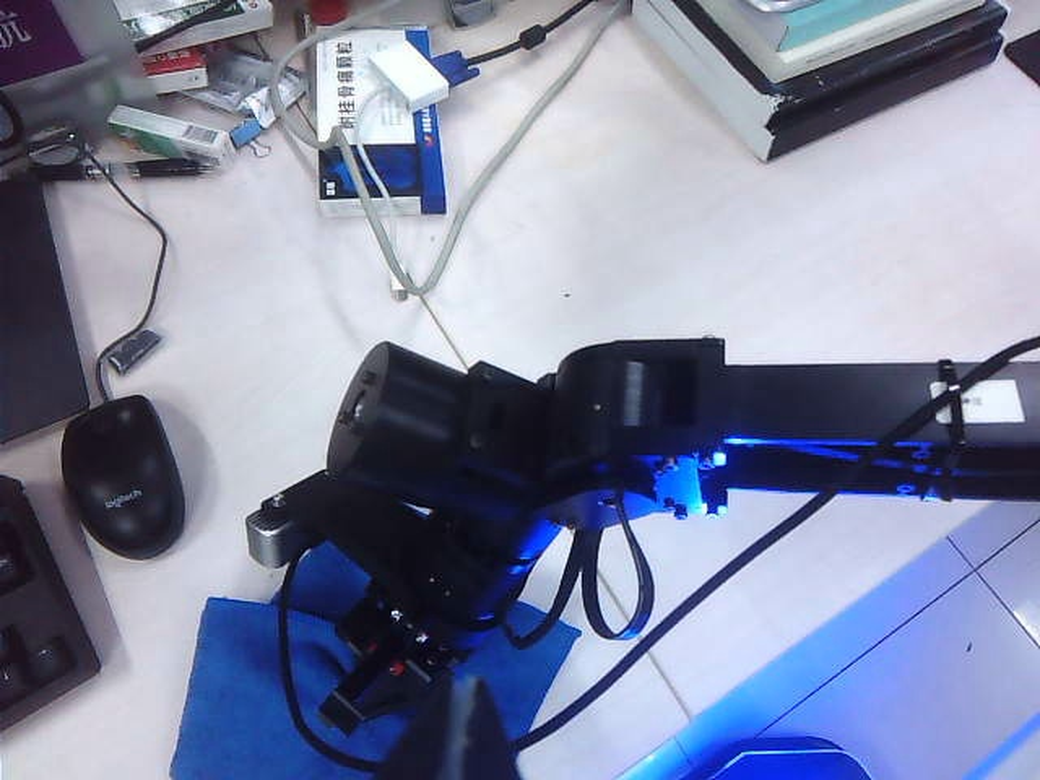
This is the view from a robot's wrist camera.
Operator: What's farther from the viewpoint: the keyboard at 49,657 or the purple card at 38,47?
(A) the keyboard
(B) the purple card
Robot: (B) the purple card
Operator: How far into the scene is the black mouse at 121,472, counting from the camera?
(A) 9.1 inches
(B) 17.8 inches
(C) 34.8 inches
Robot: (B) 17.8 inches
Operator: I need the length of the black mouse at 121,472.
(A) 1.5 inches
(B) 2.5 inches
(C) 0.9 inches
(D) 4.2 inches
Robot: (D) 4.2 inches
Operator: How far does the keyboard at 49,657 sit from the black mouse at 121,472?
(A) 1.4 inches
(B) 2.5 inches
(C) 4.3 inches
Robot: (C) 4.3 inches
